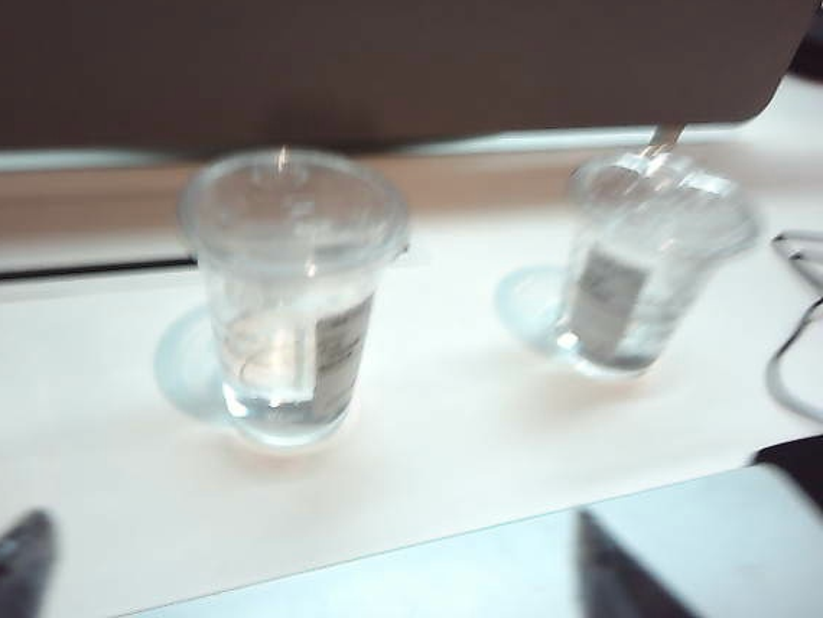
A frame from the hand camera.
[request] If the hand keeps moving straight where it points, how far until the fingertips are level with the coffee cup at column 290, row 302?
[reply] about 15.0 cm
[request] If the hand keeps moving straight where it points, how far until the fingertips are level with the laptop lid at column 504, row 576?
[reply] about 10.3 cm
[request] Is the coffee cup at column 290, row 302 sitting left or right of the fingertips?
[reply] left
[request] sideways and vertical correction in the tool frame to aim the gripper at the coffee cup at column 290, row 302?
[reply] left: 2.4 cm and down: 5.3 cm
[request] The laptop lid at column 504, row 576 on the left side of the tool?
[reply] no
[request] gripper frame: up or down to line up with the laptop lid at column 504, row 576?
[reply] down
